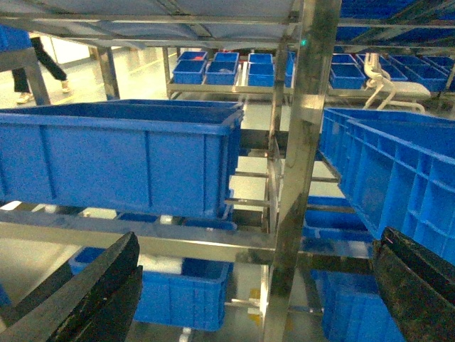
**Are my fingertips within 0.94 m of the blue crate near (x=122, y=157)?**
yep

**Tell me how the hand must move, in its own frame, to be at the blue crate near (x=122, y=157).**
0.196 m left; 0.149 m down; 0.368 m forward

